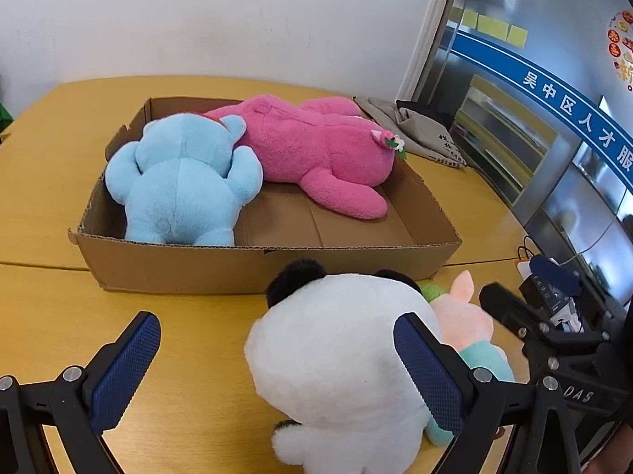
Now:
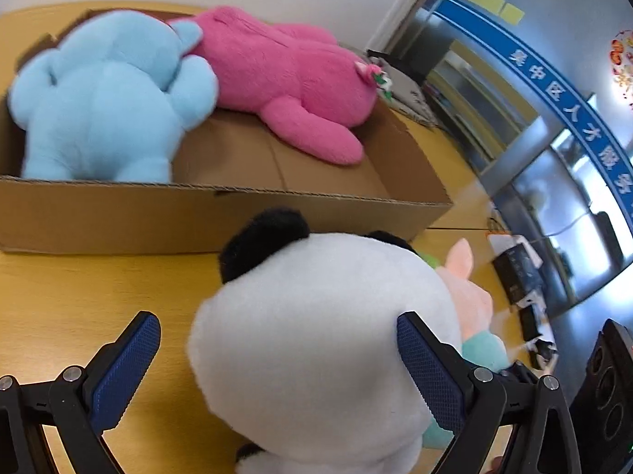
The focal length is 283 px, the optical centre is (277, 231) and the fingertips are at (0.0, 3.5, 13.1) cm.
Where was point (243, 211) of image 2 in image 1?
[283, 263]
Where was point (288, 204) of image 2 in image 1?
[309, 256]
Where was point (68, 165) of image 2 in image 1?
[162, 233]
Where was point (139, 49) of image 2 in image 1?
[202, 148]
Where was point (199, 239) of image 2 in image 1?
[254, 283]
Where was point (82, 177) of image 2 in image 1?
[172, 241]
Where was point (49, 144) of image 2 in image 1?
[147, 218]
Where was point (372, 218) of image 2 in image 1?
[385, 261]
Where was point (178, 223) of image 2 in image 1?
[240, 272]
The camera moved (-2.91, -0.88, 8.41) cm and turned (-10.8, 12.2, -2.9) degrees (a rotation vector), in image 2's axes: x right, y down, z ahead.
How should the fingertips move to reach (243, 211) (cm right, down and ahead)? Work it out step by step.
In image 1: (283, 263)
Lens distortion: small
Without the rotation = (283, 263) rotated by (10.8, -12.2, 2.9) degrees = (222, 208)
Disparity in x = 222 - 243 = -21 px
Pixels from centre = 222 - 277 = -55 px
Depth = (focal length × move right - pixels from centre × move ahead) / disparity = (283 × (-2.91) - (-55) × 8.41) / (-21) = (-823.53 - (-462.55)) / (-21) = -360.98 / (-21) = 17.2 cm
Right of the camera = (x - centre x) × depth / focal length = (243 - 277) × 17.2 / 283 = -2.1 cm
Down from the camera = (y - centre y) × depth / focal length = (211 - 231) × 17.2 / 283 = -1.2 cm
From the fingertips = (right, down, depth) - fingertips = (-2.1, -1.2, 17.2) - (0.0, 3.5, 13.1) = (-2.1, -4.7, 4.1) cm
Between the fingers? no
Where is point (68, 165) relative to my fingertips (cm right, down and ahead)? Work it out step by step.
In image 1: (162, 233)
Lens distortion: too large to triangulate
Depth ≈ 14.7 cm
Right of the camera ≈ -14.0 cm
Down from the camera ≈ -4.4 cm
From the fingertips = (right, down, depth) - fingertips = (-14.0, -4.4, 14.7) - (0.0, 3.5, 13.1) = (-14.0, -7.9, 1.6) cm
Between the fingers? no
